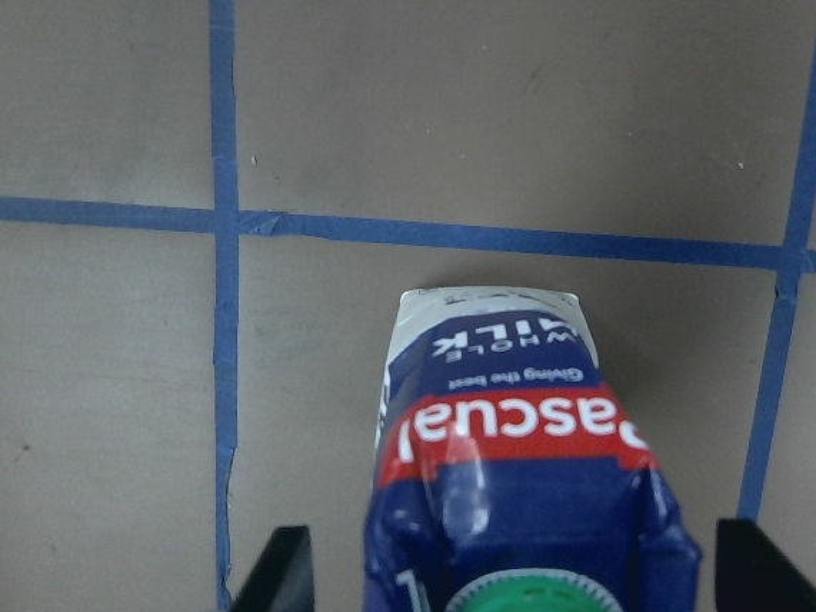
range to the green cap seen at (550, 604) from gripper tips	57 millimetres.
